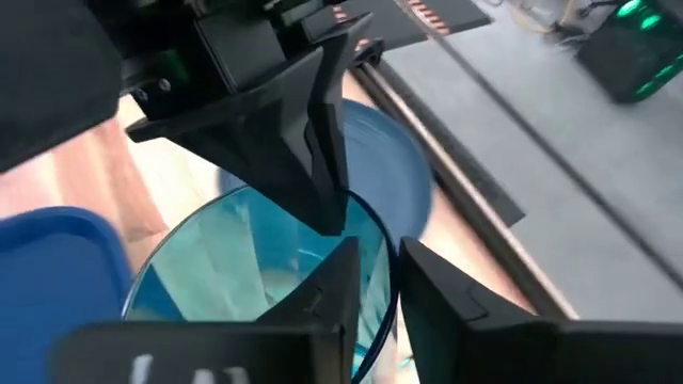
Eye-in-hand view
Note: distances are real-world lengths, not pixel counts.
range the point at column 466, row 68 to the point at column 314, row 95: 220cm
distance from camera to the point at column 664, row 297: 144cm
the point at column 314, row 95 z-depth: 12cm
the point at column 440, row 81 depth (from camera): 194cm
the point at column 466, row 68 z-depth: 206cm
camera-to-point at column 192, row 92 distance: 9cm
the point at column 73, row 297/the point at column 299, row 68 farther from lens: the point at column 73, row 297
